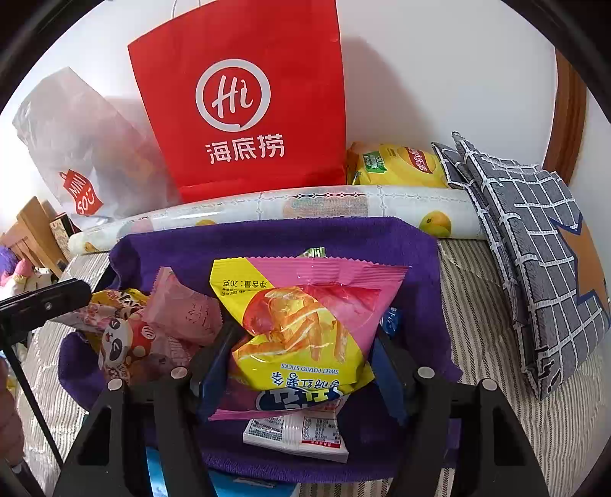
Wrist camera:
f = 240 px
**Estimate the true distance between point (392, 309) and point (451, 257).**
125mm

**dist point (162, 260) to point (137, 115)?**
262mm

**Point (451, 257) vs point (392, 309): is the first one farther from the camera?**
yes

**How much distance lies between point (222, 253) and point (263, 99), point to point?**
164mm

